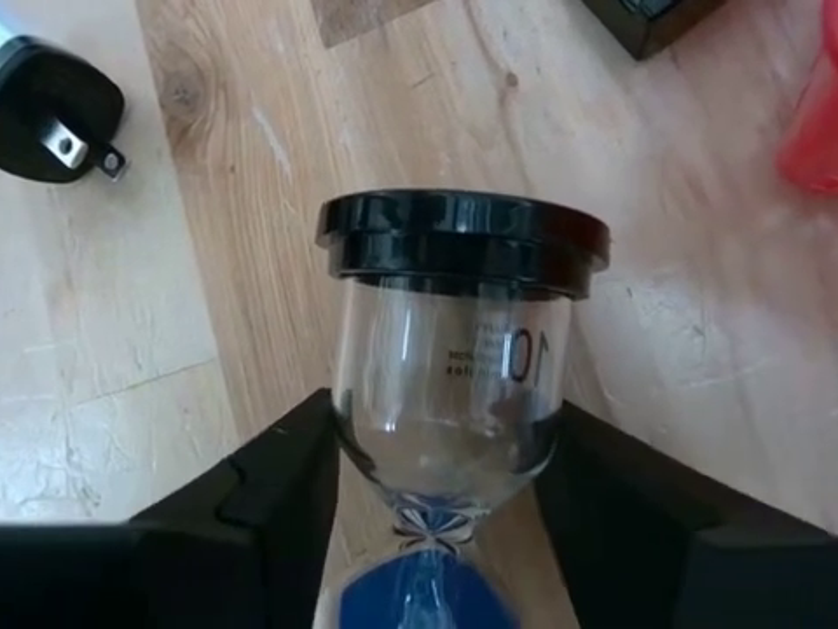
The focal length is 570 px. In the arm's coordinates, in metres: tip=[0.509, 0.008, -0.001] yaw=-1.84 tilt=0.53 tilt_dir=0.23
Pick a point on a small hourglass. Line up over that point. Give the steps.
Small hourglass: at (468, 264)
Going straight down, the gripper lands at: (436, 412)
Offset right in the picture ~ 0.011 m
Offset up in the picture ~ 0.022 m
Picture right, in the arm's axes = (cos(yaw), sin(yaw)) = (cos(-1.84), sin(-1.84)) = (-0.266, -0.964)
Picture up, in the arm's axes = (-sin(yaw), cos(yaw)) = (0.964, -0.266)
Move = offset right * picture right + offset up * picture up = 0.011 * (-0.266, -0.964) + 0.022 * (0.964, -0.266) = (0.018, -0.016) m
Goal = tip + move = (0.509, 0.008) + (0.018, -0.016) = (0.527, -0.008) m
Length of the move = sqrt(0.018**2 + (-0.016)**2) = 0.024 m
Lined up before the move (within 0.02 m)? 0.024 >= 0.02, so no
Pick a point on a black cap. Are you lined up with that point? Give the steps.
Black cap: at (453, 235)
Going straight down, the gripper lands at: (436, 412)
Offset right in the picture ~ 0.008 m
Offset up in the picture ~ 0.026 m
Picture right, in the arm's axes = (cos(yaw), sin(yaw)) = (cos(-1.84), sin(-1.84)) = (-0.266, -0.964)
Picture up, in the arm's axes = (-sin(yaw), cos(yaw)) = (0.964, -0.266)
Move = offset right * picture right + offset up * picture up = 0.008 * (-0.266, -0.964) + 0.026 * (0.964, -0.266) = (0.023, -0.015) m
Goal = tip + move = (0.509, 0.008) + (0.023, -0.015) = (0.532, -0.007) m
Length of the move = sqrt(0.023**2 + (-0.015)**2) = 0.027 m
Lined up (within 0.02 m)? 0.027 >= 0.02, so no
